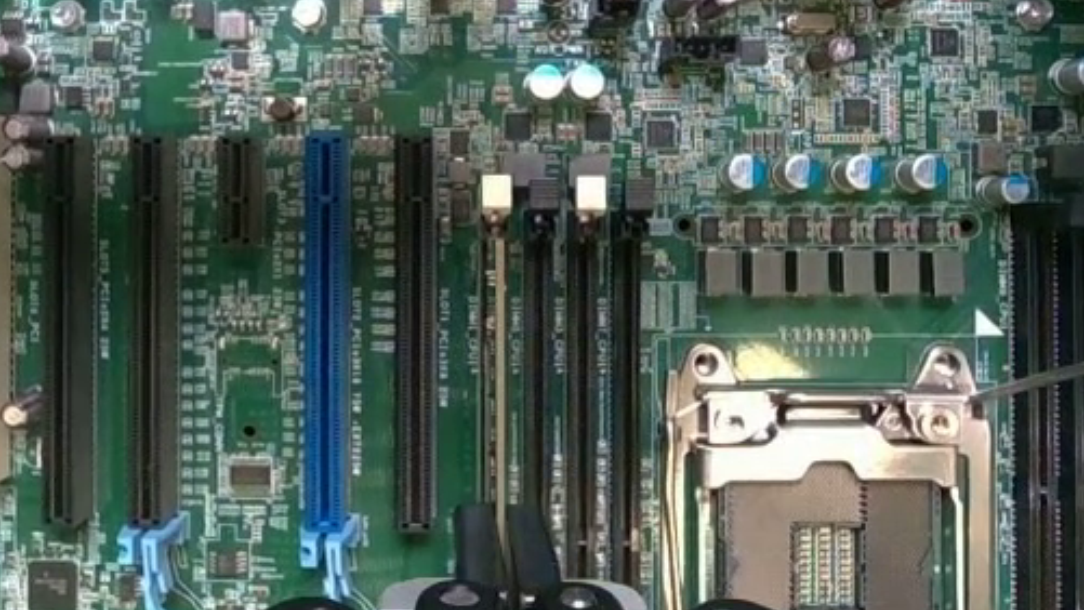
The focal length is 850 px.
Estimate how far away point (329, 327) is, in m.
0.19
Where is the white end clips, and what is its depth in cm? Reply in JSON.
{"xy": [496, 195], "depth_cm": 18.4}
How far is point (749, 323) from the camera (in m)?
0.20
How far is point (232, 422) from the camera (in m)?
0.20
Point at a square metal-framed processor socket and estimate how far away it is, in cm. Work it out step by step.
Location: (829, 526)
Opposite edges: (665, 519), (989, 519)
Span in pixels = 989 − 665 = 324 px
Actual span ≈ 7.7 cm
Depth = focal length × actual span ÷ span in pixels = 850 × 7.7 ÷ 324 = 20.2 cm
